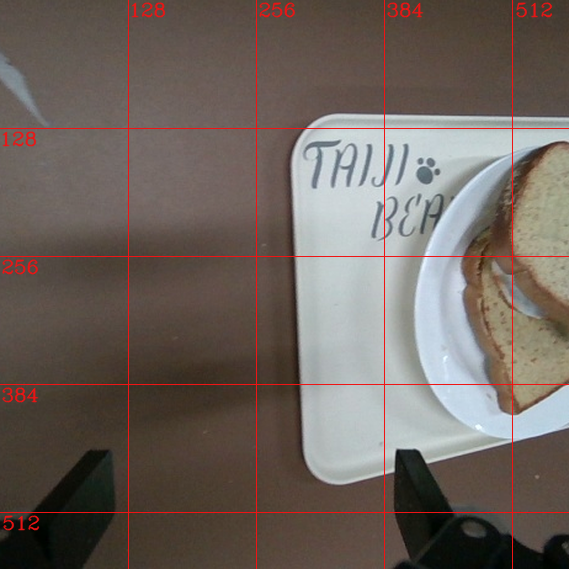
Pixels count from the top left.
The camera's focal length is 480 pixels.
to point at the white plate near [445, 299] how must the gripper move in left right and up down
132 mm right / 28 mm up

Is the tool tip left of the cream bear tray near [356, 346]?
yes

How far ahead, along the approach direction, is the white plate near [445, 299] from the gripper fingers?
205 mm

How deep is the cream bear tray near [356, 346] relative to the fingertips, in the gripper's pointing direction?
188 mm

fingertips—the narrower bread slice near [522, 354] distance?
278 mm

